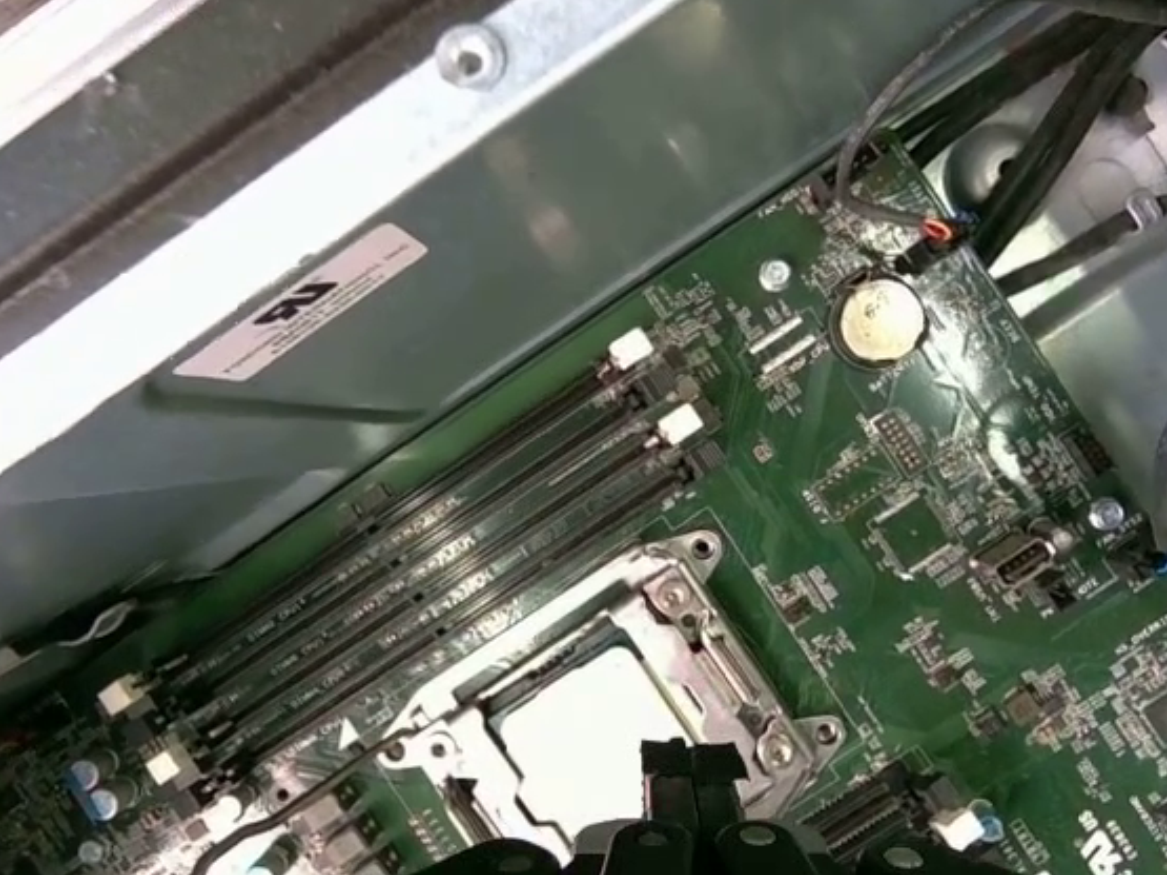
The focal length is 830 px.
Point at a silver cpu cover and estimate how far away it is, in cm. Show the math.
Pixel: (537, 724)
Edge pixels: (467, 835), (745, 653)
Size in the image = sqrt((745 - 467)**2 + (835 - 653)**2) = 332 px
Actual size ~ 8.3 cm
Distance = focal length * actual size / size in the image = 830 * 8.3 / 332 = 20.8 cm
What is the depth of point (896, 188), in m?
0.204
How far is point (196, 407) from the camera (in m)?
0.108
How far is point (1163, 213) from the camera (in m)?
0.213
